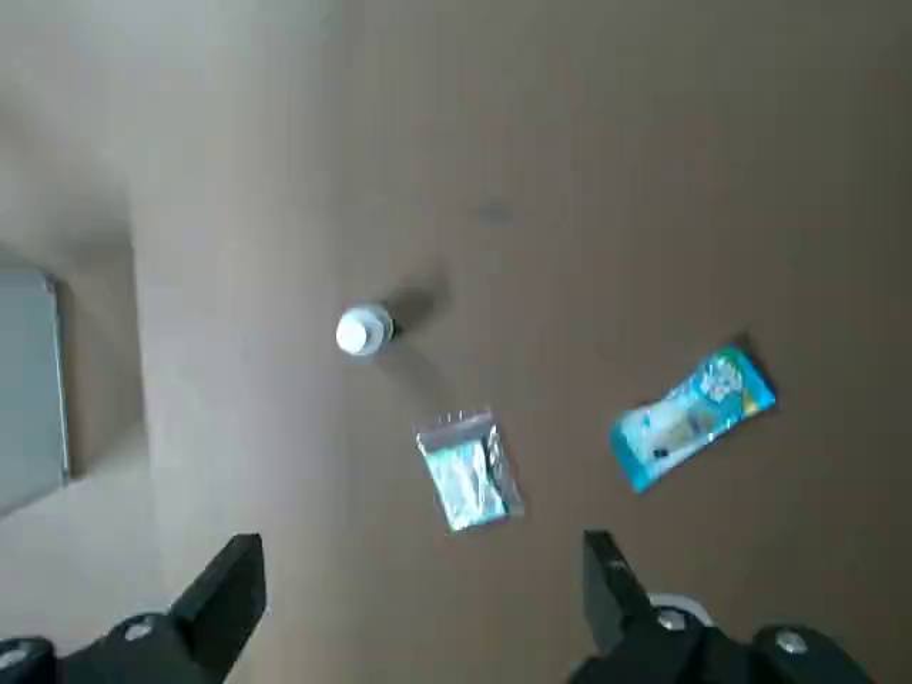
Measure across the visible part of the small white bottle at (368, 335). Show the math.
Real size ≈ 4.9 cm
Edges: (351, 308), (378, 351)
Size in pixels = √((378 − 351)² + (351 − 308)²) = 51 px
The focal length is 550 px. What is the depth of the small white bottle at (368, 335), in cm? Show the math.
Distance from the camera = focal length × real size / size in pixels = 550 × 4.9 / 51 = 52.8 cm
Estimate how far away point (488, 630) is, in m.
0.630
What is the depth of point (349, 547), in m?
0.630
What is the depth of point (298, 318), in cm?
60.5
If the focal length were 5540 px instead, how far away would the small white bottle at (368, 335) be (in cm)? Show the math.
Distance from the camera = focal length × real size / size in pixels = 5540 × 4.9 / 51 = 532.3 cm
